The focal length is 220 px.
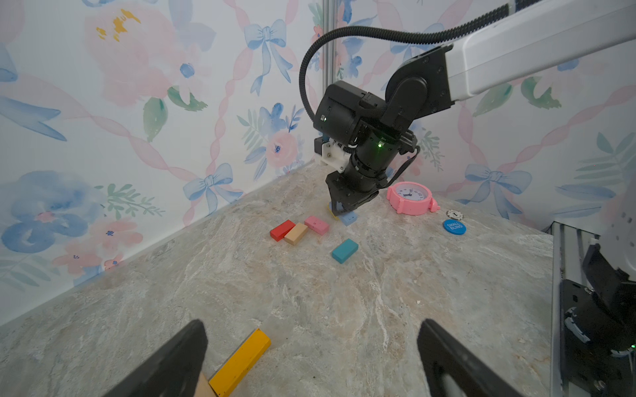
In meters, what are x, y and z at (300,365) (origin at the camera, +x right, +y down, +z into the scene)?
(-0.020, 0.230, 0.334)

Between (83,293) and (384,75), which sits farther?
(384,75)

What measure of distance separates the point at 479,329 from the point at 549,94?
50.8 cm

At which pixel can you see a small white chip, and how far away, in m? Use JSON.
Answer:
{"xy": [454, 215], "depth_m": 0.598}

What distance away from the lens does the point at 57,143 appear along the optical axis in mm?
390

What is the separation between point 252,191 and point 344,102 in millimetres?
509

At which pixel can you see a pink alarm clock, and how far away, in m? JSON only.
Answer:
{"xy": [411, 197], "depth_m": 0.621}

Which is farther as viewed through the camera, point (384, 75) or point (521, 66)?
point (384, 75)

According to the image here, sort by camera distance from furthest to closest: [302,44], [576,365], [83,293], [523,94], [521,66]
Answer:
[302,44]
[523,94]
[83,293]
[576,365]
[521,66]

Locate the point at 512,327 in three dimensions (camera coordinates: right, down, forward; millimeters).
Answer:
(332, 196, 370)

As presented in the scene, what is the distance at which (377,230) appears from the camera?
559 mm

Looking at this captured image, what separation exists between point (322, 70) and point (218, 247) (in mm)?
674

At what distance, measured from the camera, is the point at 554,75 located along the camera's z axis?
478 mm

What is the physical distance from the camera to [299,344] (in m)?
0.357

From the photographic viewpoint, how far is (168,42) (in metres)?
0.460

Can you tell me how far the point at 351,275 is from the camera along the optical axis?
0.455 m

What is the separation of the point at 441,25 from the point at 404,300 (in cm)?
63.4

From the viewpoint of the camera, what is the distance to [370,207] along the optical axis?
63.4cm

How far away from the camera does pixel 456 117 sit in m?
0.622
